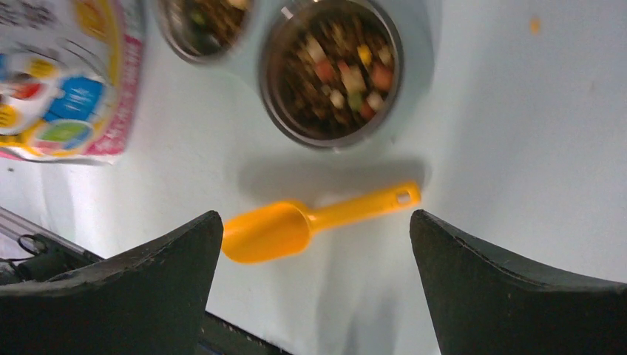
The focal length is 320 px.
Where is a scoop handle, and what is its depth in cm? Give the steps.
Pixel: (397, 197)
Edge pixels: (310, 224), (419, 191)
Apparent span = √((419 - 310)² + (224 - 191)²) = 114 px
Physical span ≈ 11.1 cm
Depth = focal length · physical span / apparent span = 320 · 11.1 / 114 = 31.2 cm
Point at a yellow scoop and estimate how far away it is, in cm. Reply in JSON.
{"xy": [268, 234], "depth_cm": 36.5}
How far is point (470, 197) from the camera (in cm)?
29.4
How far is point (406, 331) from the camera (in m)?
0.352
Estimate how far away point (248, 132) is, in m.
0.383
